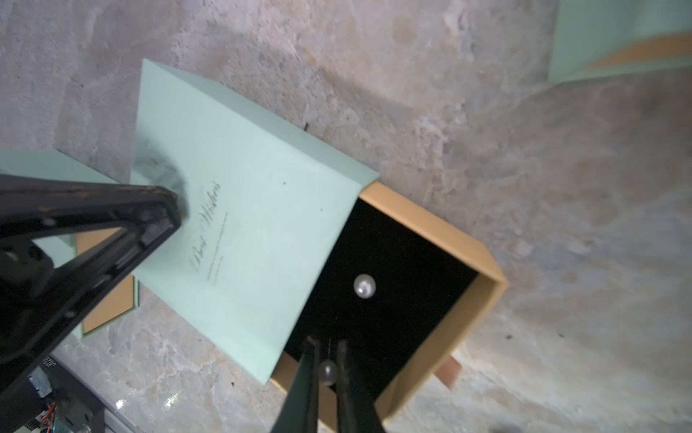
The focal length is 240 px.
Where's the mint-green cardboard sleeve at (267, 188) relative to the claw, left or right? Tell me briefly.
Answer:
Left, that's it.
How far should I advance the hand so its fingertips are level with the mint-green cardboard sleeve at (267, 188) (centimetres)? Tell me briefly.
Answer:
1.7cm or so.
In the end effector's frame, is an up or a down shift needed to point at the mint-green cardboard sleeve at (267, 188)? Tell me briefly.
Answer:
It's up in the gripper's frame.
